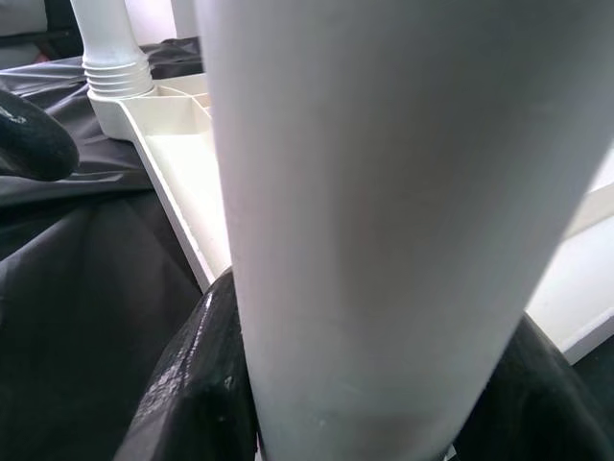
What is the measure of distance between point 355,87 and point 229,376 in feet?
0.144

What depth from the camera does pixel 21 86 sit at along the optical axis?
0.428 m

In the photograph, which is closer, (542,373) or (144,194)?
(542,373)

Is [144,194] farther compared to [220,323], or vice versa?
[144,194]

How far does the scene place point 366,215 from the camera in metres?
0.046

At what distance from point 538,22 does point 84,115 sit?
1.350ft

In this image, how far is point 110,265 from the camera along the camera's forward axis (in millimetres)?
208

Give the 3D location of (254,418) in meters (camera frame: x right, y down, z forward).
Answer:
(-0.009, 0.033, 0.065)

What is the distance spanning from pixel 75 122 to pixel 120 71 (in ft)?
0.266

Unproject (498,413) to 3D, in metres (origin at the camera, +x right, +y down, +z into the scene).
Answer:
(0.029, 0.029, 0.059)

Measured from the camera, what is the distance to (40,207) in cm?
24.3

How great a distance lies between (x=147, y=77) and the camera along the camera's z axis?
32.5 centimetres

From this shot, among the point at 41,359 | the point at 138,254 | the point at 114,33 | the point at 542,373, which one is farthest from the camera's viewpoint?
the point at 114,33

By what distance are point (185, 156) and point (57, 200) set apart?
0.096m

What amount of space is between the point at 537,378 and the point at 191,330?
5.5cm

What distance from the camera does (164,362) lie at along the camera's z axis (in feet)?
0.203

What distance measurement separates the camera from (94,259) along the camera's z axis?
0.690 feet

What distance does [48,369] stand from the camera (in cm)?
15.4

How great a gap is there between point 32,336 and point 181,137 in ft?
0.667

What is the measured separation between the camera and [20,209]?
0.240 metres

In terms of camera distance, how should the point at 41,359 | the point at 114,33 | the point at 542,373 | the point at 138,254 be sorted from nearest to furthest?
the point at 542,373
the point at 41,359
the point at 138,254
the point at 114,33

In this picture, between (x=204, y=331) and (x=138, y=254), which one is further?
(x=138, y=254)

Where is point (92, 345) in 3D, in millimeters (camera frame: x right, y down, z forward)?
(-92, 51, 165)
